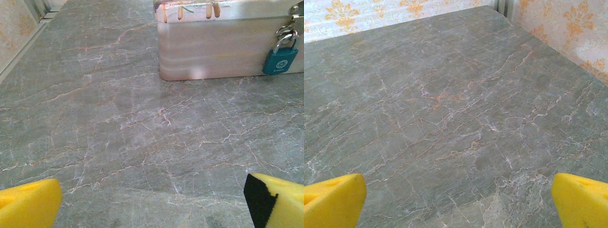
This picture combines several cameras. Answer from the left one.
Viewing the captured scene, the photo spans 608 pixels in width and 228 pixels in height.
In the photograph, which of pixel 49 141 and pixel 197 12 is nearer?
pixel 197 12

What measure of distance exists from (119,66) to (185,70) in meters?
0.09

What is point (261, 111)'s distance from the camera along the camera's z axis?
185 mm

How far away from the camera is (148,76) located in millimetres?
231

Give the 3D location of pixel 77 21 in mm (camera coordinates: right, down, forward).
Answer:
(-131, -167, 335)

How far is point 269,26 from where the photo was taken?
16.6 centimetres

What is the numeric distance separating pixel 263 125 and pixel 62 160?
0.631 feet

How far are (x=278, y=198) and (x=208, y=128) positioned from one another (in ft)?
0.36

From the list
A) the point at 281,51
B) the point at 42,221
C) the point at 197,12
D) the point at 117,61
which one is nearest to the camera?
the point at 42,221

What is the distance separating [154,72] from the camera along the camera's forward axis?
9.26 inches

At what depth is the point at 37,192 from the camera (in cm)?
7.7

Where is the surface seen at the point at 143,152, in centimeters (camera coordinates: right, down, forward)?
(-0.5, 3.5, 17.1)

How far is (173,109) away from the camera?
197mm

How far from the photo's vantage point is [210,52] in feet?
0.62

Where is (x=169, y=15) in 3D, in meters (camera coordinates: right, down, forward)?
(0.017, -0.086, 0.161)

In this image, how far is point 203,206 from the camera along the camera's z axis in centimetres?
14.0

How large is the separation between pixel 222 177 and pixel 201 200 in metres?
0.03

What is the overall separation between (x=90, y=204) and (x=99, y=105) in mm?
103

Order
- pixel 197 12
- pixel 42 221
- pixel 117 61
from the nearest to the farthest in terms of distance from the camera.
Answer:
pixel 42 221, pixel 197 12, pixel 117 61

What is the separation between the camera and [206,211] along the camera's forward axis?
138mm

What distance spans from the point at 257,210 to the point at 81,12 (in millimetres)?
408

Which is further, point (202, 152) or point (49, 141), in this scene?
point (49, 141)
